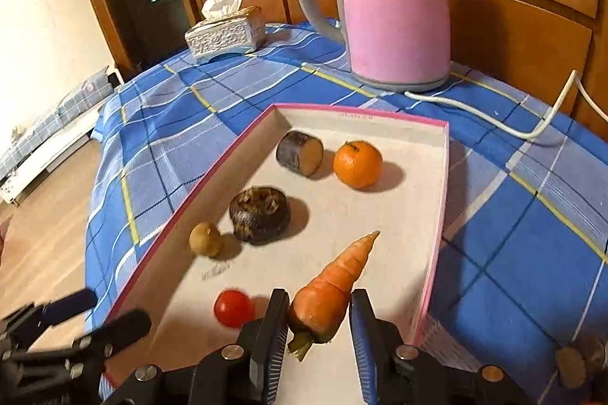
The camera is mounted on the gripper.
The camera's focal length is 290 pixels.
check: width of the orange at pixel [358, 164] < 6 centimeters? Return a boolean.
true
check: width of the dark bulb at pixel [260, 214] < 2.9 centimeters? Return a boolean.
false
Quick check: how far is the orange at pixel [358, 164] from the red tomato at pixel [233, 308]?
13.5 centimeters
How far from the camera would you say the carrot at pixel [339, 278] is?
11.9 centimeters
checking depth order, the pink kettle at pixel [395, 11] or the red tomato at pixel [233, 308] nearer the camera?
the red tomato
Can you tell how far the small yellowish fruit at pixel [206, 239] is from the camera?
19.7 centimeters
